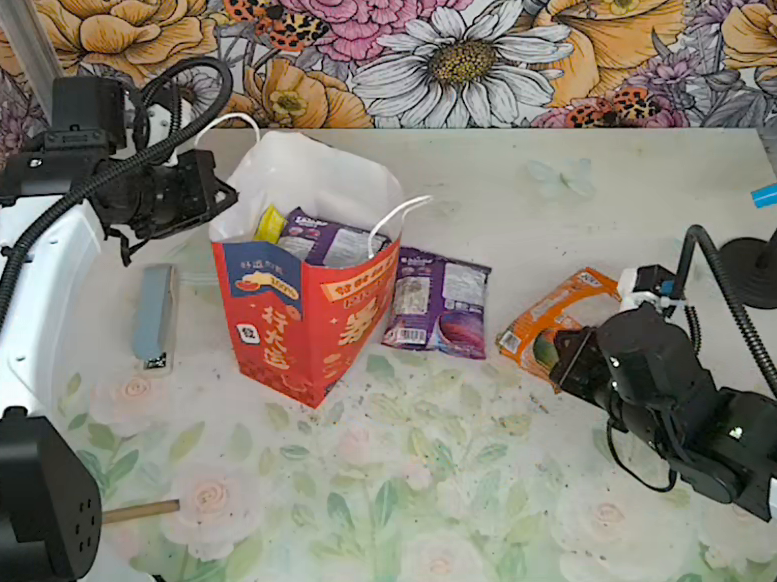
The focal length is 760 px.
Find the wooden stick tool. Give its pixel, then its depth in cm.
(150, 509), 86.6 cm
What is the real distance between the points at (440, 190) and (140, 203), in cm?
56.7
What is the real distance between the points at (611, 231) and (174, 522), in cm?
70.1
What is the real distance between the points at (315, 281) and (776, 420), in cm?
43.0
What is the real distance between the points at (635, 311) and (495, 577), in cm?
37.1
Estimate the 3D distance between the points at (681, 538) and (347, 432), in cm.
39.7
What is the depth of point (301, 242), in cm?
91.9
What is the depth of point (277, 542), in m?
0.839
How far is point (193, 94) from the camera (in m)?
1.222
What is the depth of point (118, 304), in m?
1.025
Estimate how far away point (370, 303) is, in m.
0.838
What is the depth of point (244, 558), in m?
0.828
